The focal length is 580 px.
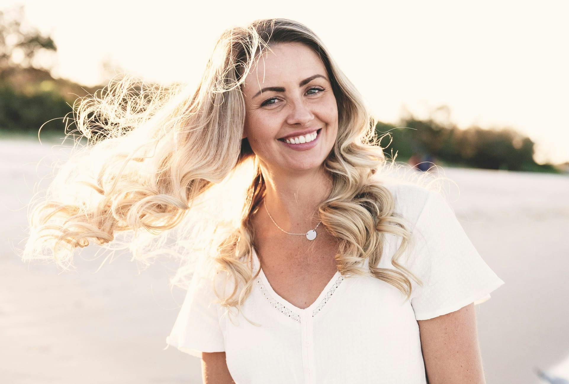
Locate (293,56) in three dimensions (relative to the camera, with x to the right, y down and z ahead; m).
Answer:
(0.04, -0.52, 2.19)

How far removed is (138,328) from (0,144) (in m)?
10.5

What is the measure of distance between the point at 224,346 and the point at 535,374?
12.1 ft

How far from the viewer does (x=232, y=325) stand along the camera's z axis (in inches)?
90.3

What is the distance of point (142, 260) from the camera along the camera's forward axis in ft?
9.23

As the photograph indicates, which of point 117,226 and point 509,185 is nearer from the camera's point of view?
point 117,226

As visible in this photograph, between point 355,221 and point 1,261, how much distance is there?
21.0 feet

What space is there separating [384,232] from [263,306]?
54 centimetres

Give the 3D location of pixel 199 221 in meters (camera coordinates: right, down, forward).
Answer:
(-0.41, 0.14, 2.74)

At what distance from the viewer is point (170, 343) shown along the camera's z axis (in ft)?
8.43

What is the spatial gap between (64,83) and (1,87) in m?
3.57

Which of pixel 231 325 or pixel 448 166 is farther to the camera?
pixel 448 166

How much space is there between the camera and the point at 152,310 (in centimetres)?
601

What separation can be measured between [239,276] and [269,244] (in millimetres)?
188

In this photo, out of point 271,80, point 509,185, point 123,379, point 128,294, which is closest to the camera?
point 271,80

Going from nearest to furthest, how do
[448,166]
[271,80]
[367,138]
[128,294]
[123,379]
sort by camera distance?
1. [271,80]
2. [367,138]
3. [123,379]
4. [128,294]
5. [448,166]

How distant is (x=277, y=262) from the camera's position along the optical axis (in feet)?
7.63

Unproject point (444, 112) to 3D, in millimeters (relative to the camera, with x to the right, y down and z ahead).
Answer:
(9335, -4663, 33688)

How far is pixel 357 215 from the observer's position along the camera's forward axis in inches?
86.7

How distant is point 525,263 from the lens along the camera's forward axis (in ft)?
29.7

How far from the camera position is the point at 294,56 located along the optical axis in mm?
2191

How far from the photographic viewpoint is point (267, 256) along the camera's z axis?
7.80 ft

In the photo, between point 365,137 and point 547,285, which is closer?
point 365,137
